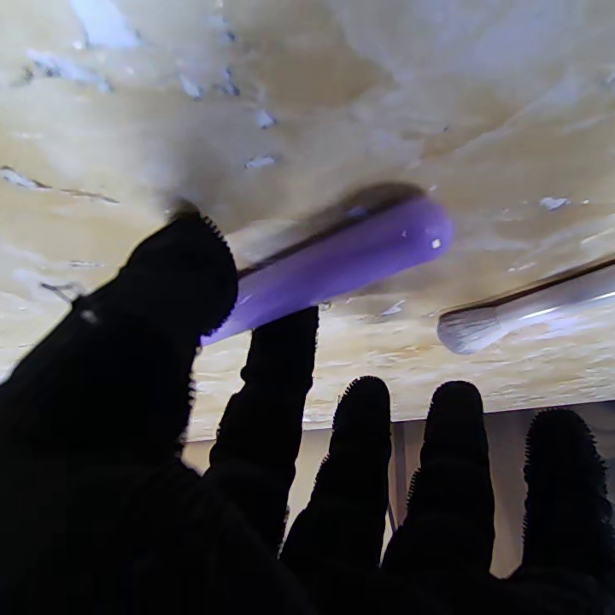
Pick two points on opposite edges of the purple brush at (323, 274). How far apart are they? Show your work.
Physical size: about 1.6 cm
Endpoints: (308, 240), (333, 296)
Size in the image = sqrt((333 - 308)^2 + (296 - 240)^2) = 61 px
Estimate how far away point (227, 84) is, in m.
0.075
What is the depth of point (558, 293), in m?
0.164
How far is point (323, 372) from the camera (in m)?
0.260
